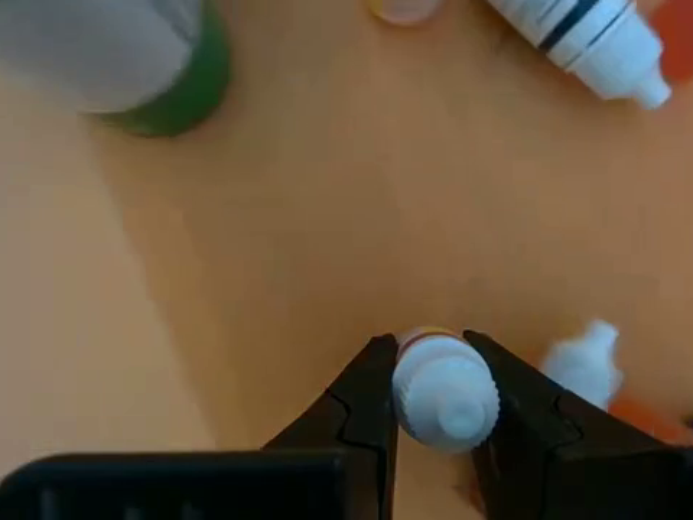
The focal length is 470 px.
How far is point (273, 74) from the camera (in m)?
0.110
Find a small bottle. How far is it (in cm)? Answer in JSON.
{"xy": [445, 395], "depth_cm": 6.9}
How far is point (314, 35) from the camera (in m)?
0.110
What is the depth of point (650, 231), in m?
0.115
